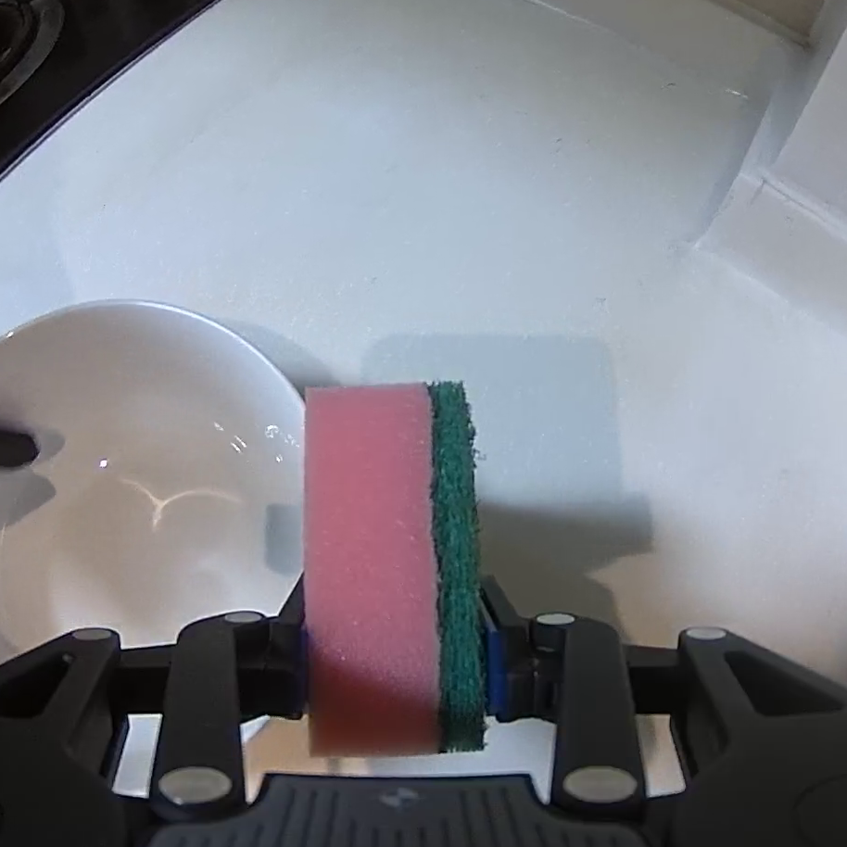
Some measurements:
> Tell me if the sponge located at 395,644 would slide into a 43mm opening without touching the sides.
yep
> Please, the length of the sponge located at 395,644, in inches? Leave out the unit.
2.4
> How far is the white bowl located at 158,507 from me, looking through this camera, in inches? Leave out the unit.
8.6
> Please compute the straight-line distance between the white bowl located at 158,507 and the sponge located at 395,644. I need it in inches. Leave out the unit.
5.5
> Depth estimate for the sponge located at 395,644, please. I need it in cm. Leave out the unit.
10.2
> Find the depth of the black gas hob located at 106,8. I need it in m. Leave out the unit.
0.404
